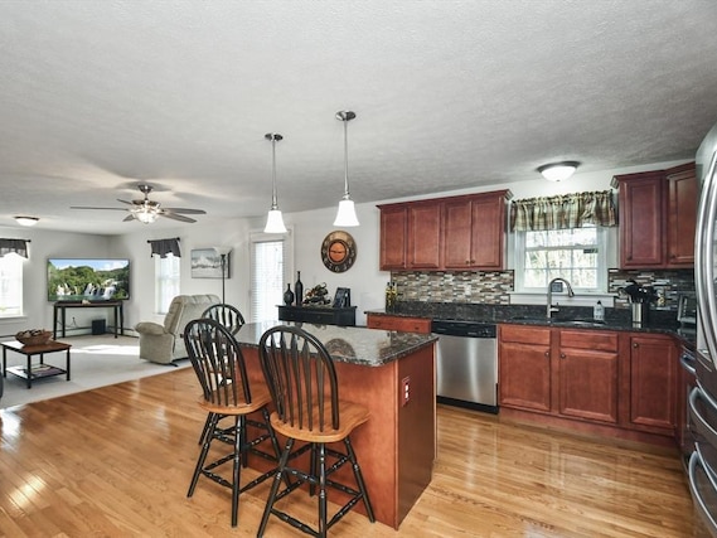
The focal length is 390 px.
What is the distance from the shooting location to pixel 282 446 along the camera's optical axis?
269cm

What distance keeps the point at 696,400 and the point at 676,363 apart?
69.4 inches

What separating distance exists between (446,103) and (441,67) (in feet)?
1.42

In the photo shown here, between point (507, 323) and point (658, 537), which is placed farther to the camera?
point (507, 323)

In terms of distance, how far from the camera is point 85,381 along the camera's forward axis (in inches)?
190

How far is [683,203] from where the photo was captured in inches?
126

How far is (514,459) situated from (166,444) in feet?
8.80

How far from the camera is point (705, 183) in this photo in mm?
1614

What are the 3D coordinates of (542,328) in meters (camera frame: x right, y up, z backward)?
(1.64, -0.53, -3.58)

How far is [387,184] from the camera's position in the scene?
14.3 ft

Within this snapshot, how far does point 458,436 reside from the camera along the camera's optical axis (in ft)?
11.0

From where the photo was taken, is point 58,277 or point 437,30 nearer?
point 437,30

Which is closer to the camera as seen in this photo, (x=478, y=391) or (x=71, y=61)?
(x=71, y=61)

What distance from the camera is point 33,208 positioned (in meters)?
5.47

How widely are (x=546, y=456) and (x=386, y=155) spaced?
2.66 meters

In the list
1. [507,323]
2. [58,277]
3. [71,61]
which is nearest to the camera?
[71,61]

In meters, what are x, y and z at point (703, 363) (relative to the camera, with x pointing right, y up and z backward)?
(1.41, -0.39, -1.67)

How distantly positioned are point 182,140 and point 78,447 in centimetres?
250

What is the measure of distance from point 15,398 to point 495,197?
5.59 meters

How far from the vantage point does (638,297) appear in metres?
3.55

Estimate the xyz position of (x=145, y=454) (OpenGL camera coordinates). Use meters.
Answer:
(-1.61, -1.40, -2.90)

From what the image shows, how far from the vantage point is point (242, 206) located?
5534 millimetres

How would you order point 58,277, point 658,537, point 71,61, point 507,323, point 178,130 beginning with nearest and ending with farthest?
point 71,61, point 658,537, point 178,130, point 507,323, point 58,277
